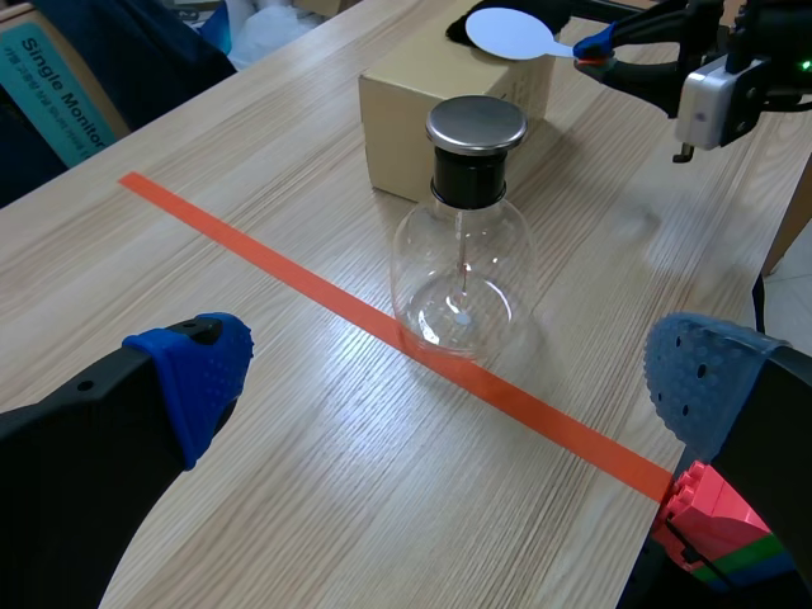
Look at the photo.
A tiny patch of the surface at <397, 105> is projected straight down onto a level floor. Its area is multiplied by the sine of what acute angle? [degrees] 1
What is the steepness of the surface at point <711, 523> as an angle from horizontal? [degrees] 86
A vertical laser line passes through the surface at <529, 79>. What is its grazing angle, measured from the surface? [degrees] 2
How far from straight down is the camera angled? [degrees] 38
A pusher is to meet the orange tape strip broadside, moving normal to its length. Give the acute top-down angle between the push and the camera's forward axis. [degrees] 37
